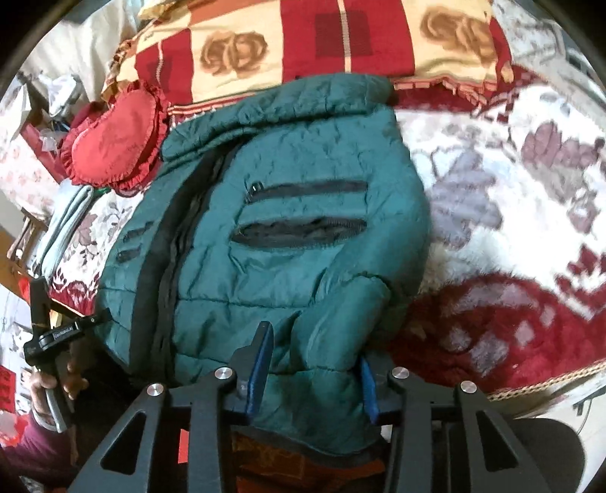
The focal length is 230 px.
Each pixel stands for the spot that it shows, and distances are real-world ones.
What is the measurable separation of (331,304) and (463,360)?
0.10 m

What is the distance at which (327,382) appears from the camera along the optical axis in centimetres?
8.8

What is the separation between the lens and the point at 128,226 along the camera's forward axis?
0.31m

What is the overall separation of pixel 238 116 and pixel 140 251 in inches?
9.29

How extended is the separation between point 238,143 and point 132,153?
50.1cm

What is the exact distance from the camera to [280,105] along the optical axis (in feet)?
0.89

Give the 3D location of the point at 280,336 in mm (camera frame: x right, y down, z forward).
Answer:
(-14, 40, 132)

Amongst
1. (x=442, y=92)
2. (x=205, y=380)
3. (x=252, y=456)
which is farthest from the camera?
(x=252, y=456)

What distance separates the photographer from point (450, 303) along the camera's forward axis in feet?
0.45

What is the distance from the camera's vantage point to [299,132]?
24.7cm

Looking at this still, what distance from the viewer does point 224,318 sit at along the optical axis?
159 millimetres

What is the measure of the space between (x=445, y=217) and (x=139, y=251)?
33.0 cm

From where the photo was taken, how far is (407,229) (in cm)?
12.0

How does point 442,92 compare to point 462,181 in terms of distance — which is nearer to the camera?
point 462,181

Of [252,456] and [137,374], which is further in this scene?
[252,456]

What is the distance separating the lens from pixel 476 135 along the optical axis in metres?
0.21

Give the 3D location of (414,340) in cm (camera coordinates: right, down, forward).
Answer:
(7.3, 4.8, 13.9)

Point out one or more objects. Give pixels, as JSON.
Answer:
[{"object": "black zipper band", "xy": [163, 243]}]
